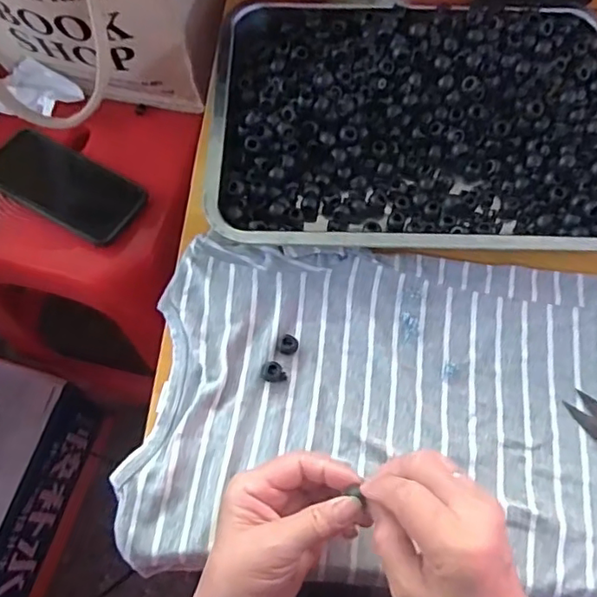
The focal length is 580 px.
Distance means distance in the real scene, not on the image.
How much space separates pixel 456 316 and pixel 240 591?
25.7 centimetres

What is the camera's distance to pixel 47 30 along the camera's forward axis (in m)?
0.556

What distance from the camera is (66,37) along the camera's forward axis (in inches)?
22.11

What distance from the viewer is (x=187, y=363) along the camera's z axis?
44.6cm

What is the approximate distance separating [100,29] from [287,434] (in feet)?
1.210

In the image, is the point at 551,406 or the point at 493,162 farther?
the point at 493,162

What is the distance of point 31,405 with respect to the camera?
0.793m

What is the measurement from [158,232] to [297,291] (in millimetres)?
204

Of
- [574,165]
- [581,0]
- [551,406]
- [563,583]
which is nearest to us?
[563,583]

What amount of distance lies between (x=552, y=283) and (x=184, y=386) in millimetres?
303

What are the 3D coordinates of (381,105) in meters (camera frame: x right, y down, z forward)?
(0.071, -0.159, 0.499)

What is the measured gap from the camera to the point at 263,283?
1.542ft

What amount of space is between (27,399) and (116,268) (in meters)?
0.325

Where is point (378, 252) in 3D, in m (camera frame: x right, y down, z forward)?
(0.066, -0.035, 0.474)

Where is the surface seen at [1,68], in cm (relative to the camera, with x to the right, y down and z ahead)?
(-31.5, -24.0, 64.8)

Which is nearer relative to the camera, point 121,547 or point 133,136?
point 121,547

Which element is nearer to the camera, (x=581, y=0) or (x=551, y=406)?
(x=551, y=406)

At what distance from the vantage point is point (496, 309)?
17.91 inches

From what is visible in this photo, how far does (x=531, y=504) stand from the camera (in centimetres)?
39.2

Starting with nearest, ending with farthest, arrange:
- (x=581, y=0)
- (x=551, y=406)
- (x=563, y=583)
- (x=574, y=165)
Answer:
(x=563, y=583)
(x=551, y=406)
(x=574, y=165)
(x=581, y=0)

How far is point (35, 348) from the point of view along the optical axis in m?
0.815

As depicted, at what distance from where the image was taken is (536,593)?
0.374 metres

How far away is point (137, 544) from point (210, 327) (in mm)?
167
